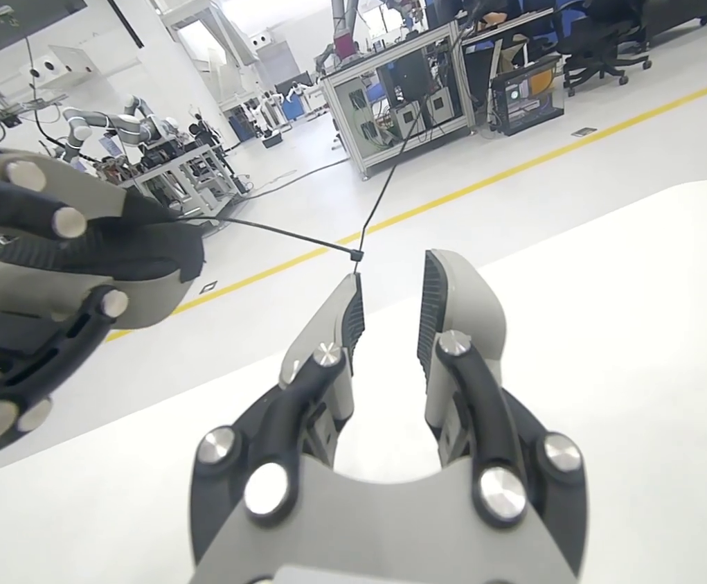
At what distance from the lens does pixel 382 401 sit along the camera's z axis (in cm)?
28.6

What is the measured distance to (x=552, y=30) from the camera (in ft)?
9.070

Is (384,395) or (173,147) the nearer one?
(384,395)

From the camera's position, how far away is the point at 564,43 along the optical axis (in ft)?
8.608

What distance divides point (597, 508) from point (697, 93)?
2963mm

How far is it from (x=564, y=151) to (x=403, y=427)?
7.693 ft

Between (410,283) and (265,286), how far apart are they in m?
1.094

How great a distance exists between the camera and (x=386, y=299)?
150.6cm

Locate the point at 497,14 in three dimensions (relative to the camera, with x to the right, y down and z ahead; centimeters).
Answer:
(118.9, -228.9, 228.5)

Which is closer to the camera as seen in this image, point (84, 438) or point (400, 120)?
point (84, 438)

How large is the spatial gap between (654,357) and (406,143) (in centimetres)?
302.5

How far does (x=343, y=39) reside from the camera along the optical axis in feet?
8.749

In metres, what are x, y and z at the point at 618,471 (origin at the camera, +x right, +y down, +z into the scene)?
(0.160, 0.108, 0.176)

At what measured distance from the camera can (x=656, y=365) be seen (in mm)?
205

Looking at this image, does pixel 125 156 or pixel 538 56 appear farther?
pixel 125 156

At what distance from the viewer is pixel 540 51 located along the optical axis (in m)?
2.489

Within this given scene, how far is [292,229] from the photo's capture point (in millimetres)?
2803

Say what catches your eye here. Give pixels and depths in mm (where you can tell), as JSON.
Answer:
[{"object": "thin black zip tie", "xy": [357, 255]}, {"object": "white table", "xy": [646, 346], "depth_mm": 216}]
